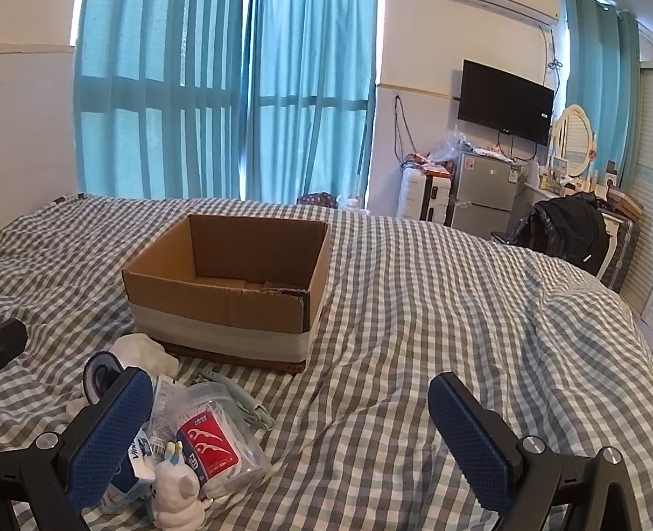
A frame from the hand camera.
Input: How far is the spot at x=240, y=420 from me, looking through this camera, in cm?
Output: Depth: 23.6 centimetres.
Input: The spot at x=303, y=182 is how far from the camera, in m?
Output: It's 2.472 metres away.
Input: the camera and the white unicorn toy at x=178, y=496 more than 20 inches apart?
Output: No
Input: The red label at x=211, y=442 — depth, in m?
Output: I'd estimate 0.211 metres.
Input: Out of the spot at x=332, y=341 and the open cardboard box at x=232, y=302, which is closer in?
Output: Closer: the open cardboard box at x=232, y=302
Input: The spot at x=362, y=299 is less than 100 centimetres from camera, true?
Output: Yes
